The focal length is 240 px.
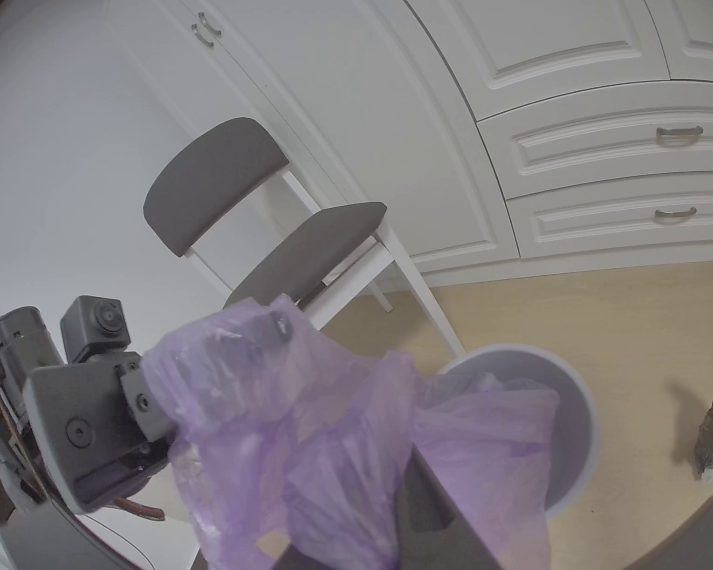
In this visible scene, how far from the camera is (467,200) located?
20.83 inches

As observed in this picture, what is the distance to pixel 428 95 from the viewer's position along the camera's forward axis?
40.0 centimetres

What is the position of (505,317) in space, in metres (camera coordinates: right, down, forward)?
(0.393, 0.079, 0.562)

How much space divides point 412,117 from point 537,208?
0.337m

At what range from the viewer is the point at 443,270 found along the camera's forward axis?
0.743 meters

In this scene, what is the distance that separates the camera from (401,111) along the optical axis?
44.6 cm

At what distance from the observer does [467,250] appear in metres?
0.632

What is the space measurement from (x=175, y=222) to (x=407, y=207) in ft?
1.973

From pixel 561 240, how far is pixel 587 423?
0.470 metres

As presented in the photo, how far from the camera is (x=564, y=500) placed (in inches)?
4.59

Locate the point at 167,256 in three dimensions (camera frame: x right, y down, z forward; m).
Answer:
(-0.746, -0.127, 0.830)

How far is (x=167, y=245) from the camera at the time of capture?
0.542 metres

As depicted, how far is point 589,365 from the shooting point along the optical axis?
34.1cm

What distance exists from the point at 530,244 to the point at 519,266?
0.090 metres

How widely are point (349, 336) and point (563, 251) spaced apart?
0.760m

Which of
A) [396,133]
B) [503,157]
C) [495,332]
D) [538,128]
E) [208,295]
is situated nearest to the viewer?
[538,128]

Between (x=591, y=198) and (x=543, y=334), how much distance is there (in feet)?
1.071

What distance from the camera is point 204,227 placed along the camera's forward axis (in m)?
0.576

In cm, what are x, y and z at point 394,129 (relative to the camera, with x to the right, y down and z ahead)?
(7.7, -34.3, 48.4)

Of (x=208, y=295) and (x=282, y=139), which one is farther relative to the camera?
(x=208, y=295)

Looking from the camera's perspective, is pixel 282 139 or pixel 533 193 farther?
pixel 282 139

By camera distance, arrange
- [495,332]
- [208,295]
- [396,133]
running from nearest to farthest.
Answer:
[396,133], [495,332], [208,295]
